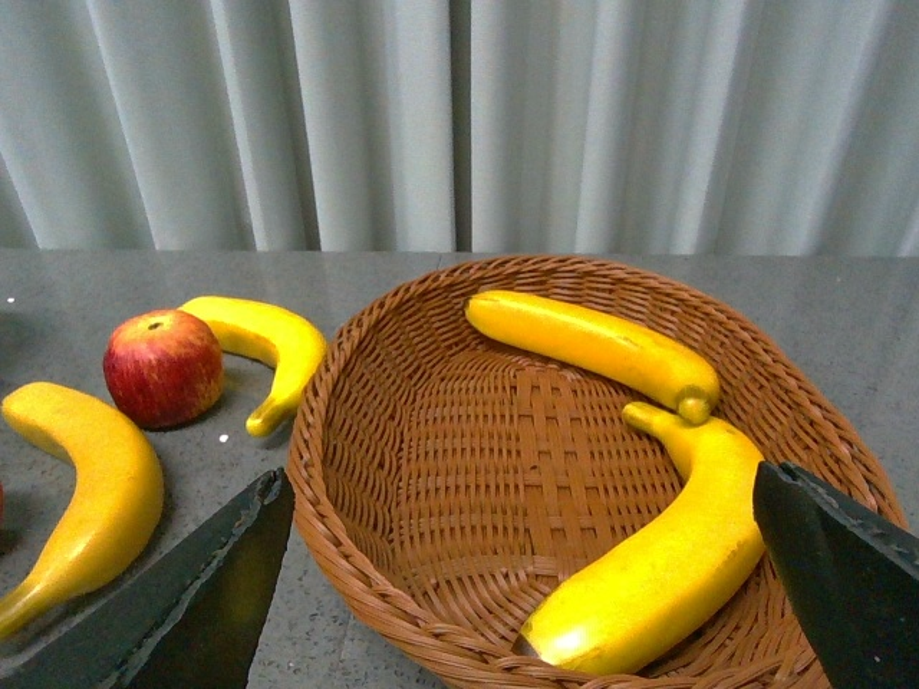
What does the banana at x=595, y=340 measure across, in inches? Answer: The banana at x=595, y=340: about 1.5 in.
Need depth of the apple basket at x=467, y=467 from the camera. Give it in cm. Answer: Somewhere near 32.0 cm.
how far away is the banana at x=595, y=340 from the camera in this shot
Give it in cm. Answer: The camera is 37.3 cm from the banana at x=595, y=340.
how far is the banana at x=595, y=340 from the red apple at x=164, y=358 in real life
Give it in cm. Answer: That's roughly 26.9 cm.
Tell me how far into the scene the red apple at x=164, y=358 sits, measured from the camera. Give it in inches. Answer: The red apple at x=164, y=358 sits about 13.6 in away.
